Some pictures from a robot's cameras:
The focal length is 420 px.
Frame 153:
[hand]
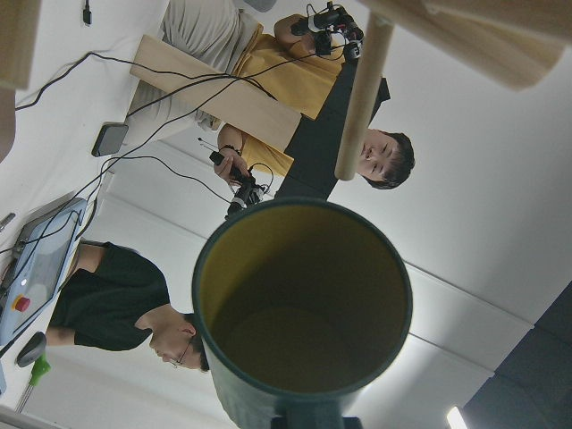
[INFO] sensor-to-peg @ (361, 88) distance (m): 0.16
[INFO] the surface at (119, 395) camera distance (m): 2.46
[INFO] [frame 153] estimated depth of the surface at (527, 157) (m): 2.37
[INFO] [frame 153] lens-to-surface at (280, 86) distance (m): 1.41
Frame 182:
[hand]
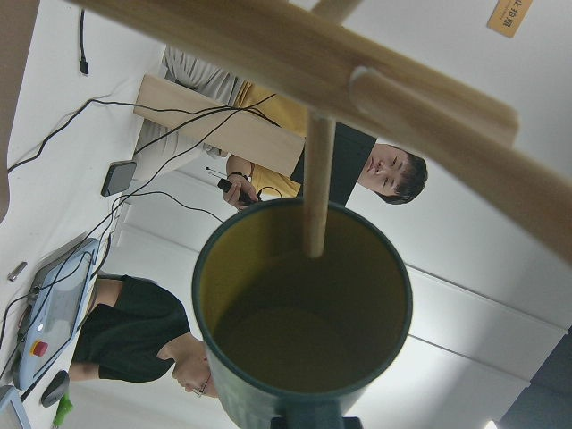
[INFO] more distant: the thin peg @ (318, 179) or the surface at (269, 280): surface at (269, 280)
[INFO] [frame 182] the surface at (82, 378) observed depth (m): 1.63
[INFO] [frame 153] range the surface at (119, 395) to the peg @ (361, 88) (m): 2.75
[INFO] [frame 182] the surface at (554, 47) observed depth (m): 2.11
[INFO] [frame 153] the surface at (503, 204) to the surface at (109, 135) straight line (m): 2.26
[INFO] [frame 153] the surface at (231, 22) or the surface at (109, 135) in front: surface at (109, 135)
